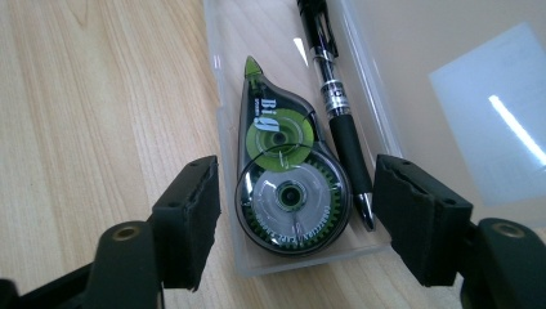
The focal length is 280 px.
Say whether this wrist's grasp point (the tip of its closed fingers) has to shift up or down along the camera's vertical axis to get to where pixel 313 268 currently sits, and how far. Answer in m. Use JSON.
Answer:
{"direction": "down", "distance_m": 0.041}

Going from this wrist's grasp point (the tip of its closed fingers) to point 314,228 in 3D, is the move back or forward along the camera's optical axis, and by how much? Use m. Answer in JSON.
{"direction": "back", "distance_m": 0.021}

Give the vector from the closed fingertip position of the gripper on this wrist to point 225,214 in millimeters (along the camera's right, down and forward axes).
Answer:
(-31, 20, 20)

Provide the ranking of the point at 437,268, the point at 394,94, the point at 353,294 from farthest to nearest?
1. the point at 394,94
2. the point at 353,294
3. the point at 437,268

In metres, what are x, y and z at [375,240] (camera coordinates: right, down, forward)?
(0.046, 0.038, 0.125)

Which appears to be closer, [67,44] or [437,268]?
[437,268]

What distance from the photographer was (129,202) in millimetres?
136

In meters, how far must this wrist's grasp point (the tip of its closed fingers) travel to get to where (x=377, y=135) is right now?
0.053

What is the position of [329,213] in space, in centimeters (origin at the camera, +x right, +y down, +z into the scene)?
(1.9, 1.9, 9.2)

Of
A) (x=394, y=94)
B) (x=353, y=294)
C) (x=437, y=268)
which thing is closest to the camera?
(x=437, y=268)

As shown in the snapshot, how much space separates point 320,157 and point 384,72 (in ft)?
0.281

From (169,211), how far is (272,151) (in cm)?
4.3

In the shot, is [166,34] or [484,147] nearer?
[484,147]

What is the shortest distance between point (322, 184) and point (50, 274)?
13.1 centimetres

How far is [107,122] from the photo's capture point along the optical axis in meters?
0.151

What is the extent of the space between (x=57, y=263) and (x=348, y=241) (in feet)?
0.441

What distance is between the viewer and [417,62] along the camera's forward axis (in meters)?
0.154

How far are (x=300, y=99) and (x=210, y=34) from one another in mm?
92

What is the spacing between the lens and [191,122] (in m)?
0.149

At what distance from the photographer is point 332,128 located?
0.440ft

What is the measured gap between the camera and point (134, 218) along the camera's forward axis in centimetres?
13.4

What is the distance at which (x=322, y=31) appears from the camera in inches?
6.01

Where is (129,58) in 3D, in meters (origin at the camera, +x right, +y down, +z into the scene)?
(-0.084, -0.057, 0.165)

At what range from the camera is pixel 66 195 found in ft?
0.456

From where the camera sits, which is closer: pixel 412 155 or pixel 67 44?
pixel 412 155

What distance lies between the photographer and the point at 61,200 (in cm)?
13.8

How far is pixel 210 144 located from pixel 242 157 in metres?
0.050
